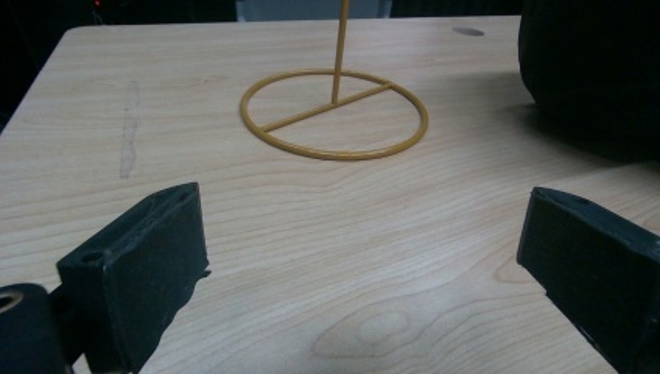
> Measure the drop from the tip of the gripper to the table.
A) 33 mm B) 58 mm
B) 58 mm
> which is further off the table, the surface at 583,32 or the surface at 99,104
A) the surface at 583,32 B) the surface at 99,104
A) the surface at 583,32
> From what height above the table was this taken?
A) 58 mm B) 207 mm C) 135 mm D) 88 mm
C) 135 mm
